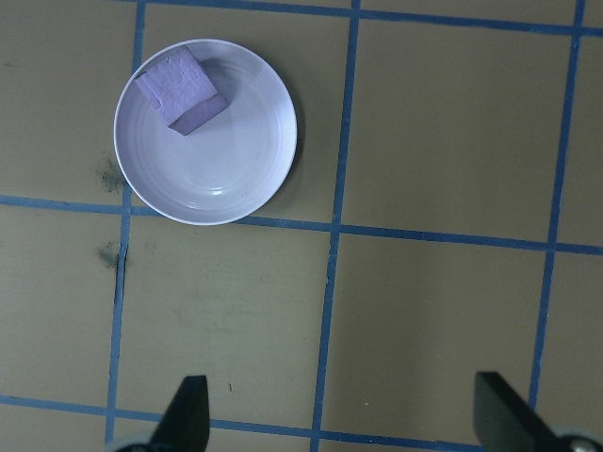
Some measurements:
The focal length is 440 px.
Q1. What's the 3D distance point column 578, row 95 to point column 389, row 56, in centimetres?
A1. Estimated: 21.1 centimetres.

Q2. What's the 3D distance point column 229, row 181 to point column 86, row 383, in centimetres?
A2. Estimated: 29.1 centimetres.

Q3. What's the 3D distance point column 469, row 257 to point column 498, row 223, in centimetres?
A3. Estimated: 4.9 centimetres.

Q4. Estimate how far from the lens point column 469, row 257 is. Give it in centimetres.
A4. The camera is 48.6 centimetres from point column 469, row 257.

Q5. Depth of point column 229, row 181 from the viewer, in centimetres?
A5. Somewhere near 49.0 centimetres.

Q6. Estimate the camera's range to point column 389, row 56. Give it in centimetres.
A6. Maybe 48.0 centimetres.

Q7. Could you estimate how far point column 86, row 383 is from the camera, in centimetres?
A7. The depth is 50.7 centimetres.

